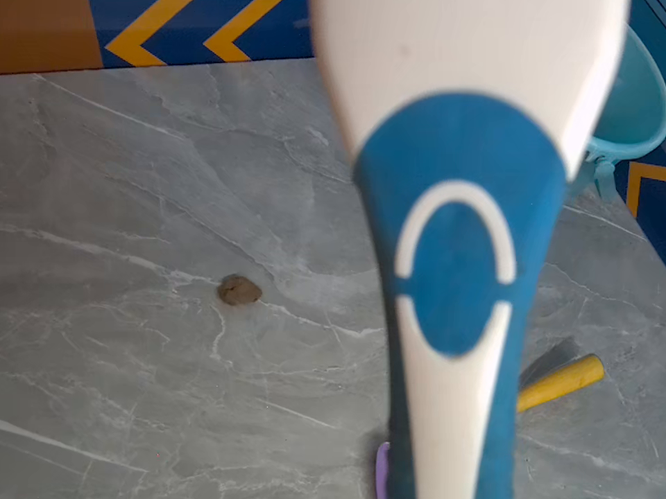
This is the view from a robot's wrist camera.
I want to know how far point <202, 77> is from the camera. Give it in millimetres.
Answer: Somewhere near 506 millimetres.
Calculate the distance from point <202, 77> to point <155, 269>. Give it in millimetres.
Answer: Estimated: 197 millimetres.
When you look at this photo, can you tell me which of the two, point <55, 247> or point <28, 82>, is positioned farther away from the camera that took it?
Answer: Point <28, 82> is further.
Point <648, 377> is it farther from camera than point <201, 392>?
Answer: yep
